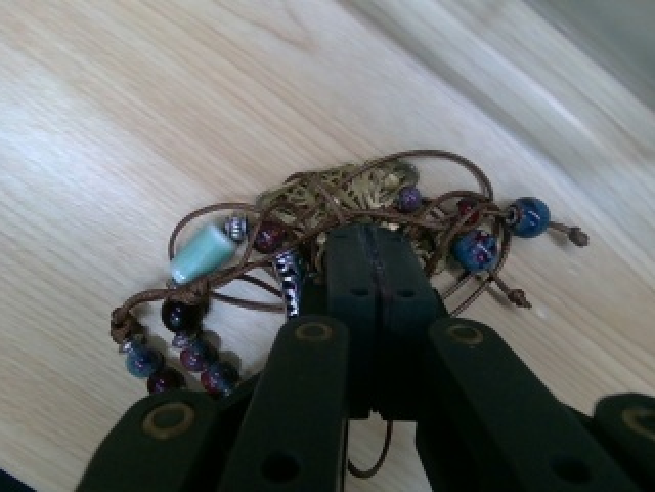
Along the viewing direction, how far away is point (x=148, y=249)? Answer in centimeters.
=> 11.1 centimeters
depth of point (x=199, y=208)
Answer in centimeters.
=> 11.0 centimeters
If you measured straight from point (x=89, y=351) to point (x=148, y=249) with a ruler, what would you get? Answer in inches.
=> 1.2 inches
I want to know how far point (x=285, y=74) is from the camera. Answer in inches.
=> 4.2 inches
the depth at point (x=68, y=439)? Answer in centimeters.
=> 11.6 centimeters
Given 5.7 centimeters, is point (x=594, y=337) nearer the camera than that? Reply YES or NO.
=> NO
